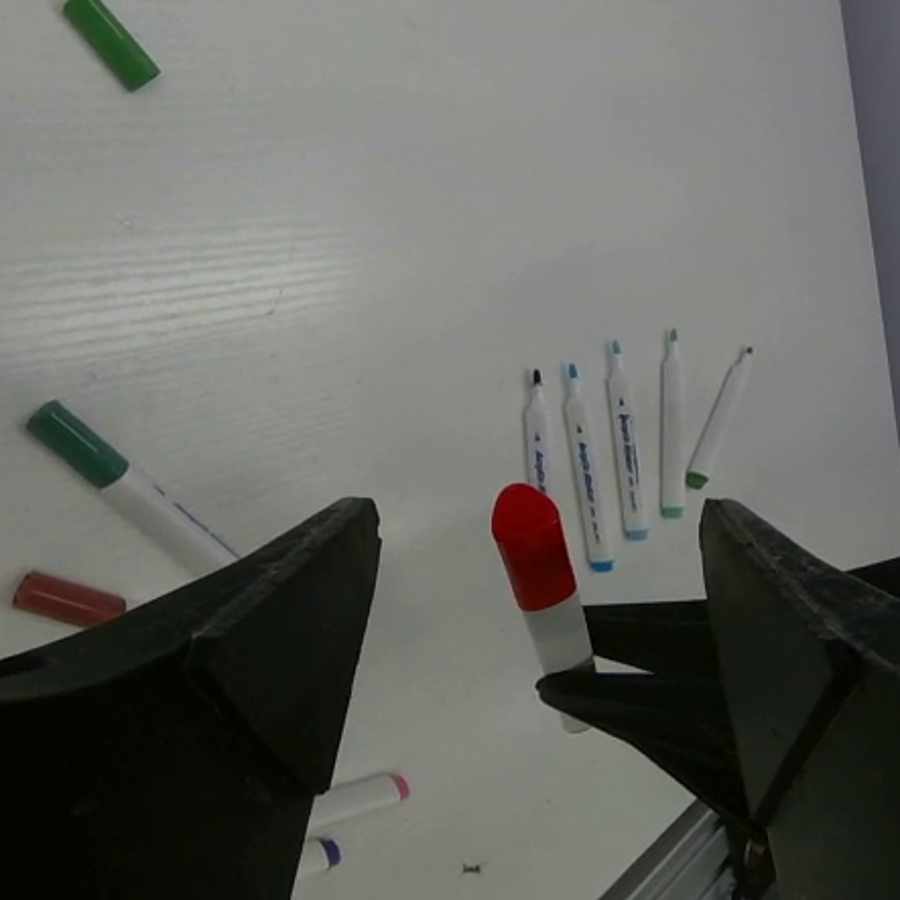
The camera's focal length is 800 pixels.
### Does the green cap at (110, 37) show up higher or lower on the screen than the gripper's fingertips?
higher

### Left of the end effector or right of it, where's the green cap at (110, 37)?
left

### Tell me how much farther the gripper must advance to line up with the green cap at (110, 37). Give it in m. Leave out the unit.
0.179

